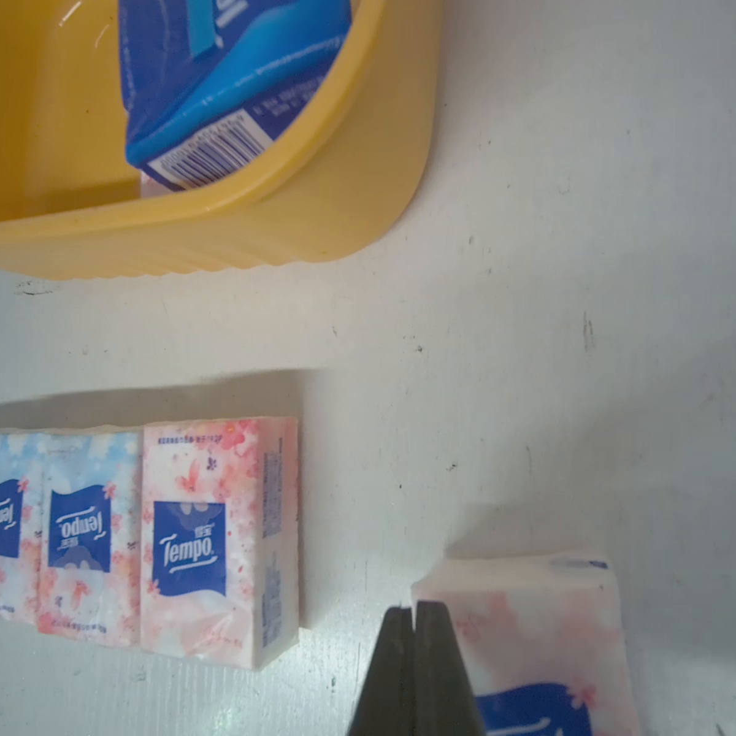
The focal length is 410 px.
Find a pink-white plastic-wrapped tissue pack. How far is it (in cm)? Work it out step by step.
Location: (218, 468)
Opposite edges: (142, 543), (297, 543)
Size in the image = 297 − 142 = 155 px
Real size ≈ 5.3 cm
Depth = focal length × real size / size in the image = 410 × 5.3 / 155 = 14.0 cm
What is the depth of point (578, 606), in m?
0.10
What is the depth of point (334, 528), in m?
0.15
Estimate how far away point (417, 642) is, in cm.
7.4
